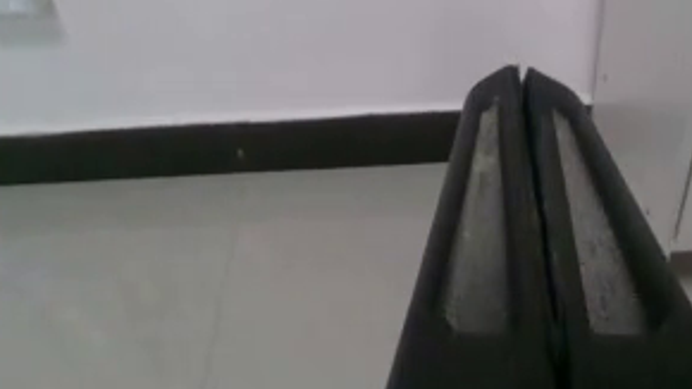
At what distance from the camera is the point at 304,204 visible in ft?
2.51

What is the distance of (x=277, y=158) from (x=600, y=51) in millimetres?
324

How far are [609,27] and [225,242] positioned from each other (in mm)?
399

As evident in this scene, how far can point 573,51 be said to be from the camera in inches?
27.40

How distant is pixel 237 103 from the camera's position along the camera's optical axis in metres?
0.74

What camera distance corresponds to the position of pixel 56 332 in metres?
0.71

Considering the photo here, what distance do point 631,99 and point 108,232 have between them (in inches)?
19.35

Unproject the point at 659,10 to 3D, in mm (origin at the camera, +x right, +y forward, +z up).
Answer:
(211, 498, 125)

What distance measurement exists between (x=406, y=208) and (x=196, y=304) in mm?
207

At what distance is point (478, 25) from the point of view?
681mm

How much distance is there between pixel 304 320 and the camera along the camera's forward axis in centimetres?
68.9

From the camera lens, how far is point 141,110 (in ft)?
2.46

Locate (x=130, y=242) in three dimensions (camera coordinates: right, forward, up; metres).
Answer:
(-0.200, 0.759, -0.042)

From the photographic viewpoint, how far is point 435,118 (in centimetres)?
74.1

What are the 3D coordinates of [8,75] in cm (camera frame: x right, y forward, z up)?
(-30.0, 72.8, 10.9)

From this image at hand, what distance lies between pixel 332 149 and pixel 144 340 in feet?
0.78

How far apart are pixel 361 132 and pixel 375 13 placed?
0.12 m

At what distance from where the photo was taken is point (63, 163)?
2.569 ft
